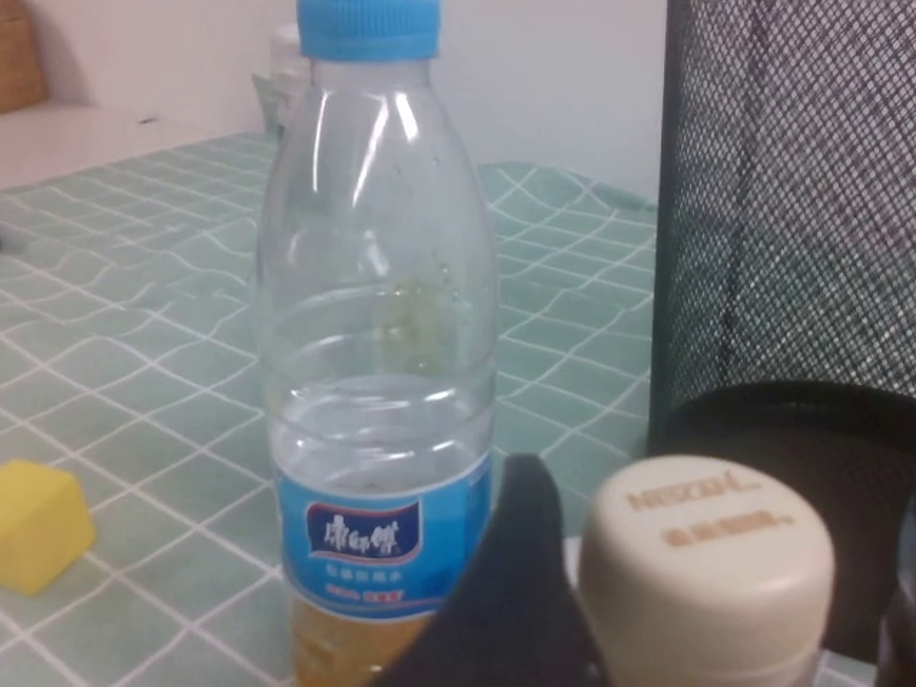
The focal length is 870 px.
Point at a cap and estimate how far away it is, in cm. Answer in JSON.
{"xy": [341, 29], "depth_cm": 18.0}
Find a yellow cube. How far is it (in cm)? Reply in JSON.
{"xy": [33, 515], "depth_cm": 32.5}
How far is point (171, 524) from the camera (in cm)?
37.4
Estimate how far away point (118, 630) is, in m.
0.322
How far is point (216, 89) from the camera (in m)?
1.010
